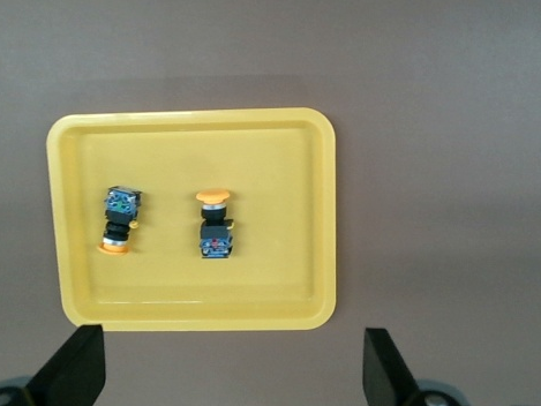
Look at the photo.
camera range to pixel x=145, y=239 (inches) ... 22.1
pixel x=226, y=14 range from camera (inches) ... 19.8
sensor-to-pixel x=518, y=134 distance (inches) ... 20.5
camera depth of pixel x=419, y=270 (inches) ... 21.9
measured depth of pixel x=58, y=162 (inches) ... 20.2
